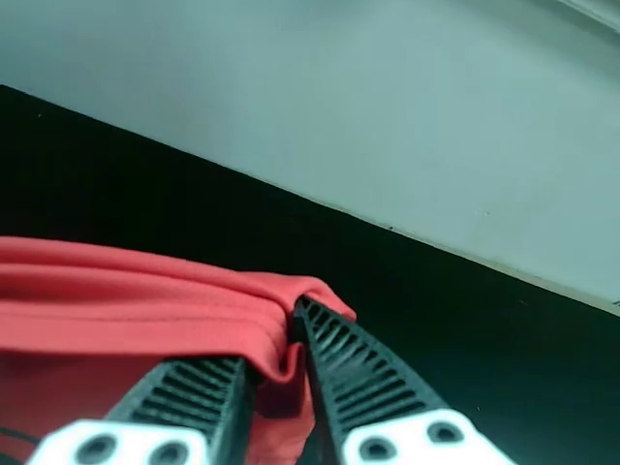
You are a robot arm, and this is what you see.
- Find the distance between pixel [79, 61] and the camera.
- 14.7 inches
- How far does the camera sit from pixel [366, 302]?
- 15.5 inches
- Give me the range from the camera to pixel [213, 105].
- 15.5 inches
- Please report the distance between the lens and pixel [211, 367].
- 3.8 inches
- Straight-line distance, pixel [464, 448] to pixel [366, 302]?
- 12.8 inches
